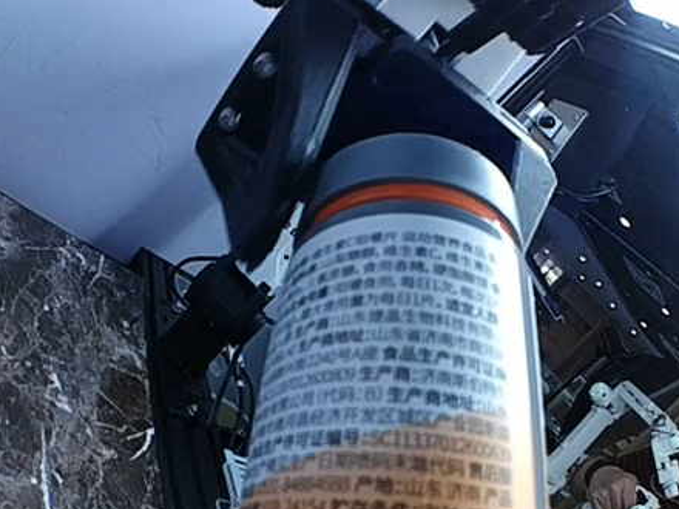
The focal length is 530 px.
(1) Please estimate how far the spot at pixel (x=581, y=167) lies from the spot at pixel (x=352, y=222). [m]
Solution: 0.771 m.
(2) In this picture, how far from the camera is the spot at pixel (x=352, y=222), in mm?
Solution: 97 mm.
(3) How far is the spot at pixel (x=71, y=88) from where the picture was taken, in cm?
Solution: 59.3 cm.
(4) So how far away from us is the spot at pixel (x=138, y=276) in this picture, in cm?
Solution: 67.9 cm.
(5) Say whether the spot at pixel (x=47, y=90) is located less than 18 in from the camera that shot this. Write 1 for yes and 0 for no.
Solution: 0
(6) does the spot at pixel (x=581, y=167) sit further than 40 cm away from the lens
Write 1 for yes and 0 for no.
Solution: 1
